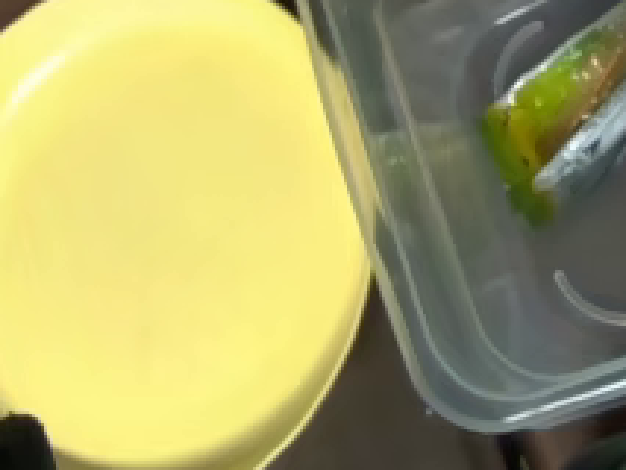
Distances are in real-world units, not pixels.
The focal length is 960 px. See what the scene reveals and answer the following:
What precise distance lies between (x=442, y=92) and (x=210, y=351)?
0.123m

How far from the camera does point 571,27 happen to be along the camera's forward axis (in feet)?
0.924

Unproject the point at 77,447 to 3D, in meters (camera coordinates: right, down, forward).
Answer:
(-0.078, 0.072, 0.350)

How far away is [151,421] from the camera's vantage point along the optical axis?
0.340m

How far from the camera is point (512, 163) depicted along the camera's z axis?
0.277m

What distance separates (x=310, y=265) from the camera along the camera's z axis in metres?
0.318

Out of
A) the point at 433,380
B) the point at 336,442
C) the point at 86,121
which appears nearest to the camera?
the point at 433,380

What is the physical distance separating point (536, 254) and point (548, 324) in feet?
0.071

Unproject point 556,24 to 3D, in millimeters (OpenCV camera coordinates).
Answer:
(75, -65, 284)

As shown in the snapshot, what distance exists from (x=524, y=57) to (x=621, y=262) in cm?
7.1

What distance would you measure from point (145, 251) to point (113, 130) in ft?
0.155

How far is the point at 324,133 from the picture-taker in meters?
0.321

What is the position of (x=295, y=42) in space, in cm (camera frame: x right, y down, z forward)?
(-0.5, -6.4, 32.0)

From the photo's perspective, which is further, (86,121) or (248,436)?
(86,121)

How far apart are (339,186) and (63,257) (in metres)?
0.110

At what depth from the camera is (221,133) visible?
340 millimetres

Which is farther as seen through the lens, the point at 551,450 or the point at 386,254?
the point at 551,450

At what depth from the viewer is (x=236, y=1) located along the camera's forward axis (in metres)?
0.332

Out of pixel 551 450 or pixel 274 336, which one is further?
pixel 274 336

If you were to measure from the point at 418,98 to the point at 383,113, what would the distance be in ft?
0.077

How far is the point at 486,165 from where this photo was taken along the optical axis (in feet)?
0.928

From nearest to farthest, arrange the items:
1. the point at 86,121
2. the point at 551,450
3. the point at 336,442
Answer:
the point at 551,450 → the point at 336,442 → the point at 86,121

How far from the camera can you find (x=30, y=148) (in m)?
0.375
